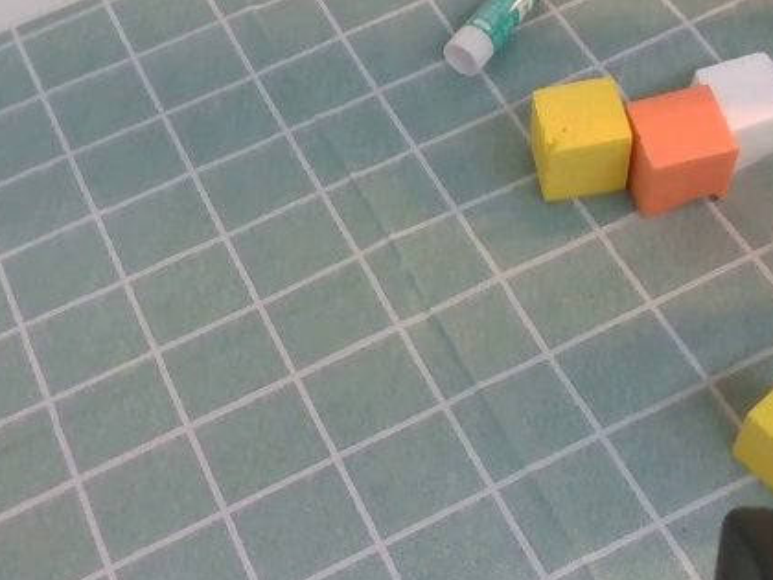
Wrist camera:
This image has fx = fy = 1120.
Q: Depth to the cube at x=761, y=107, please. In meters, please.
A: 0.459m.
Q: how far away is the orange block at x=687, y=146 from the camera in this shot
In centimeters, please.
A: 44.4cm.
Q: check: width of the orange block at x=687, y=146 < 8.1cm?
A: Yes.
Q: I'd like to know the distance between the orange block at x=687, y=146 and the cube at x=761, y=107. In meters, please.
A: 0.041m.
